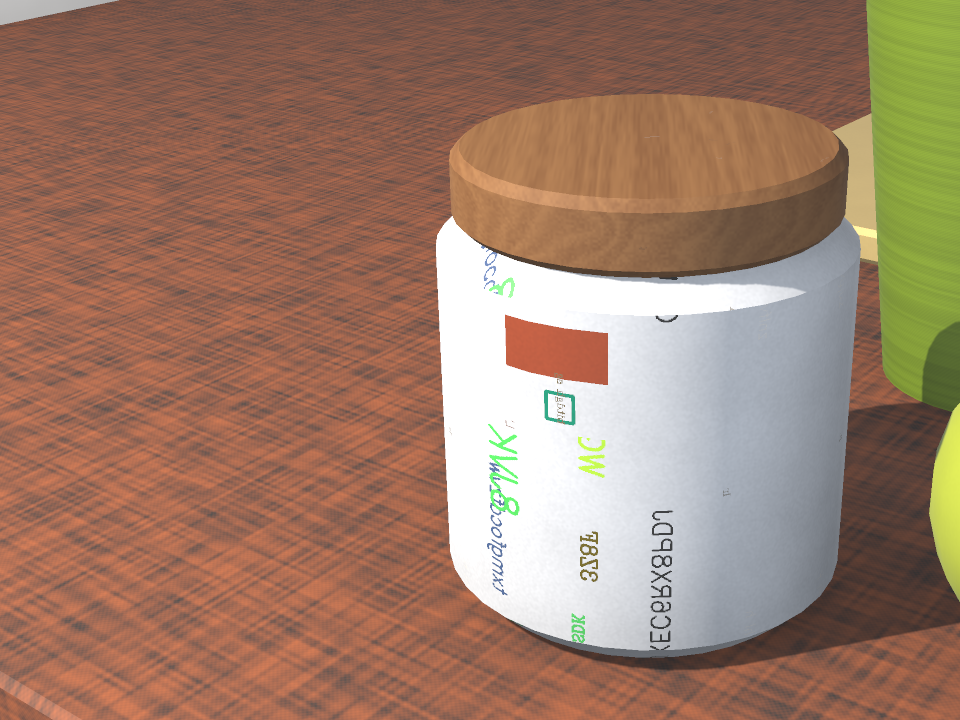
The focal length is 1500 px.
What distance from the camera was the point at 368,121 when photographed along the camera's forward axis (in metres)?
0.694

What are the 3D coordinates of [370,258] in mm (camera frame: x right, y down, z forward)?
(-38, -36, 525)

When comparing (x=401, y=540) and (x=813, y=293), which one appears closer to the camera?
(x=813, y=293)

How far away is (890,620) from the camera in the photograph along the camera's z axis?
0.313m

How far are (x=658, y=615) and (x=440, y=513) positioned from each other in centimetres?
8.2

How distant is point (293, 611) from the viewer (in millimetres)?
324

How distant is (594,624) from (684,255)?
7.8 centimetres

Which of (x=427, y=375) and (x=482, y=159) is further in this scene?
(x=427, y=375)

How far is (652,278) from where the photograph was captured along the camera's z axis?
0.270m

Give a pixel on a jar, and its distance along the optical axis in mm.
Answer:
(647, 367), 271 mm

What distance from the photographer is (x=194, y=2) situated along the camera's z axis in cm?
98.3

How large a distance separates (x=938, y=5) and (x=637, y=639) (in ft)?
0.556

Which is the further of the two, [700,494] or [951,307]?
[951,307]

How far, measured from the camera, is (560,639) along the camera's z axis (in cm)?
30.2

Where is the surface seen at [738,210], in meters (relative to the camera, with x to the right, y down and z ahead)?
(0.046, -0.026, 0.265)

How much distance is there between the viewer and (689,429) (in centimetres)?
27.6

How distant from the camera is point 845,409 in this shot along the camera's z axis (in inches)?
11.93

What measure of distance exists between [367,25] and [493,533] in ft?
2.108
